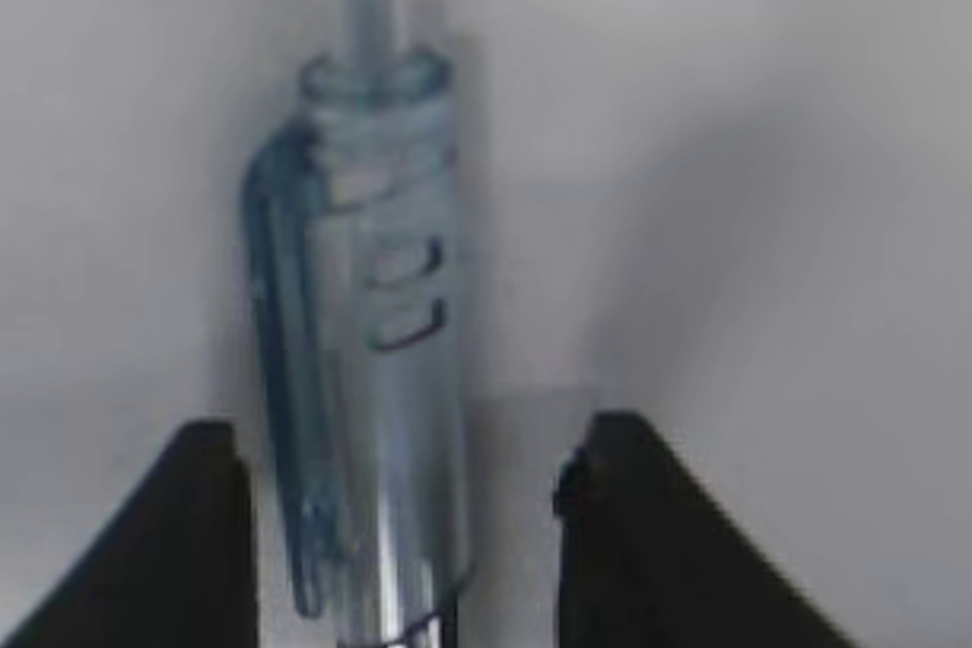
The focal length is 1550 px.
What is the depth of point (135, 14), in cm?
11.1
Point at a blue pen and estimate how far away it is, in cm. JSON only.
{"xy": [354, 243], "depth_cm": 10.8}
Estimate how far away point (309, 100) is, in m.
0.107
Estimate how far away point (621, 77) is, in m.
0.112
